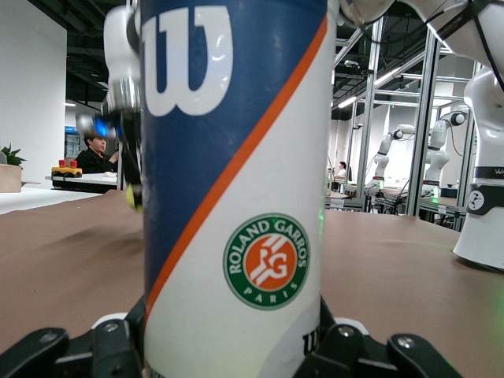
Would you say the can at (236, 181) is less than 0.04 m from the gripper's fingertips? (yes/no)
no
